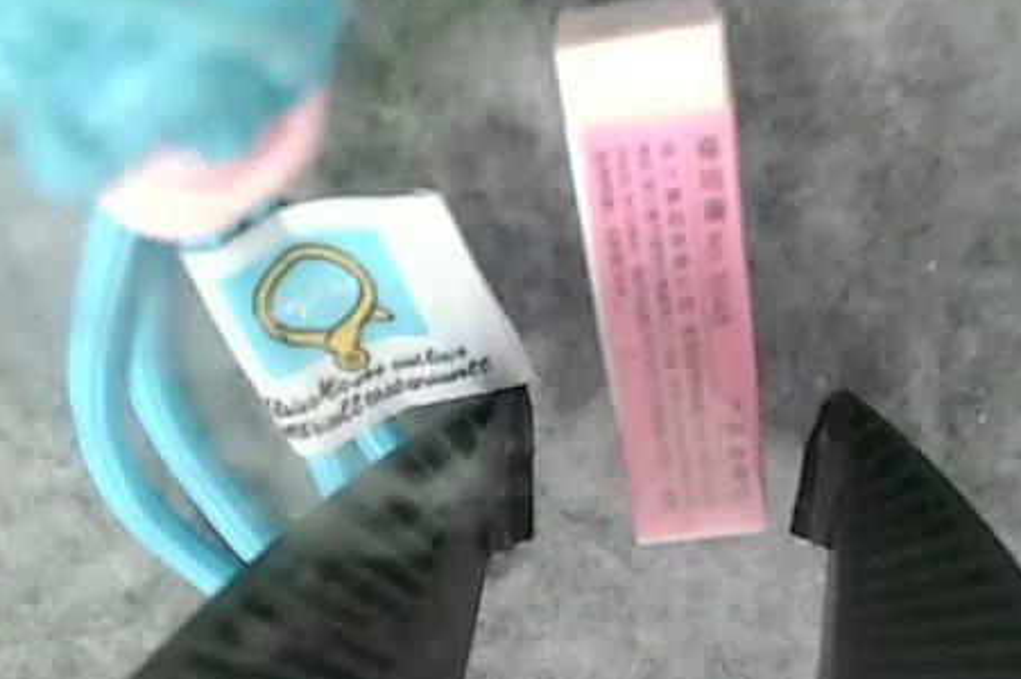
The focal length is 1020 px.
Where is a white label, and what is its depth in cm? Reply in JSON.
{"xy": [352, 320], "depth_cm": 11.4}
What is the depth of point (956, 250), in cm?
11.7
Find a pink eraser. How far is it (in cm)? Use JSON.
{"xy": [664, 320], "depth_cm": 10.8}
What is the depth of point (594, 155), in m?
0.10
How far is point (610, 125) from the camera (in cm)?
9.9
